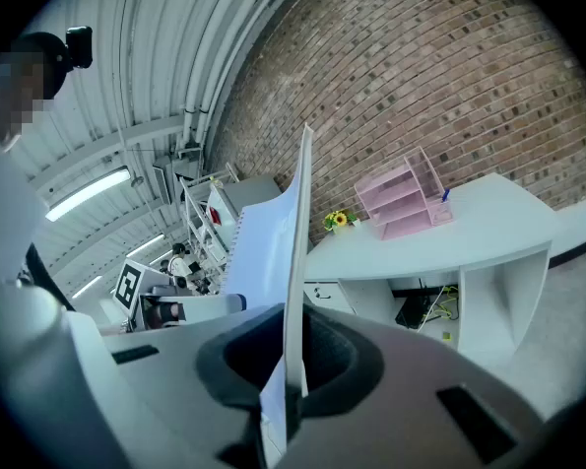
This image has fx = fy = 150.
depth from camera for the organizer at (402, 206)
Roughly is fine.
Answer:
0.58 m
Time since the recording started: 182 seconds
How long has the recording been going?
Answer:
The recording has been going for 182 seconds.
distance from the organizer at (402, 206) to the spot at (310, 234)? Roughly is fine.
Answer:
0.94 m
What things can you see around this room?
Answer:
There is a spiral notebook, a white desk, a pink shelf unit, a blue pen, a sunflower decoration, some cables, a brick wall and ceiling lights.
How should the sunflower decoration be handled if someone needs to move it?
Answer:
Lift it gently by its base so the petals don't get bent.
please estimate depth for the spot at (348, 163)
Roughly is fine.
Answer:
0.90 m
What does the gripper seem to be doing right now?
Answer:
Holding or moving a notebook
